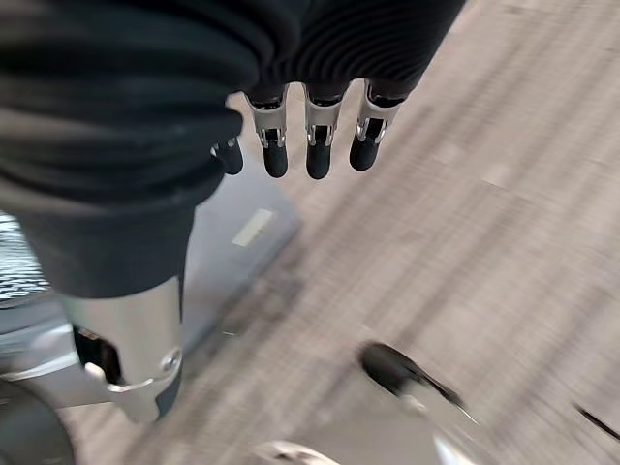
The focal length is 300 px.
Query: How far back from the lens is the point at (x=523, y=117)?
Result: About 60.6 centimetres
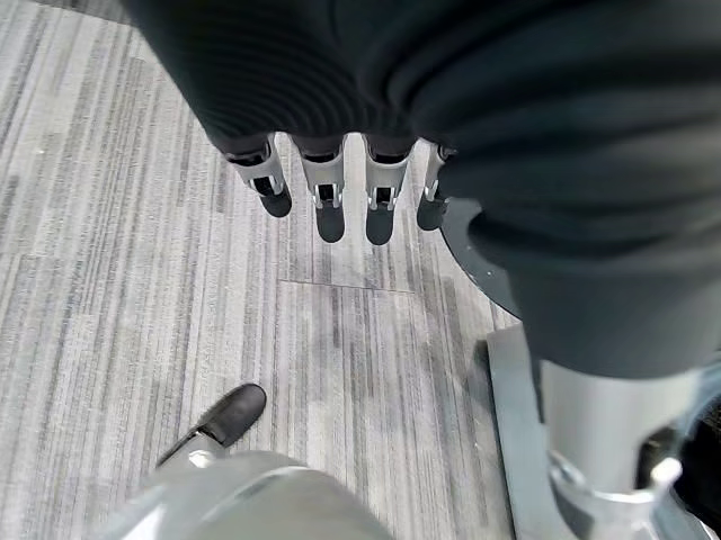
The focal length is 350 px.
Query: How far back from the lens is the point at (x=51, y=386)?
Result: About 48.0 centimetres
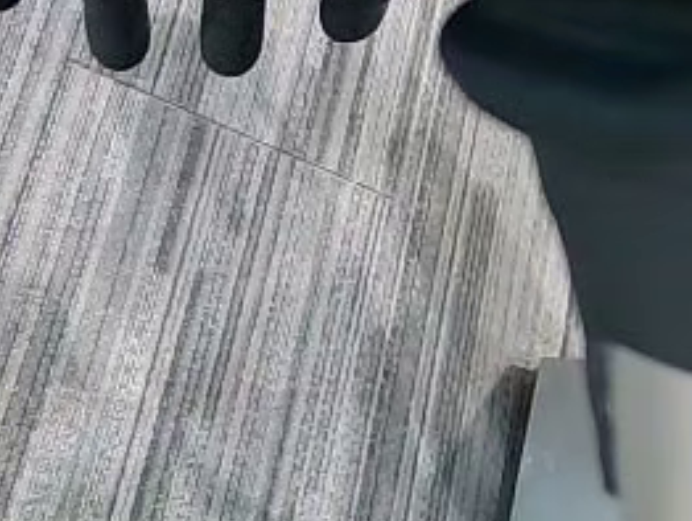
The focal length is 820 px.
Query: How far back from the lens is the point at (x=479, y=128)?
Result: About 75.2 centimetres
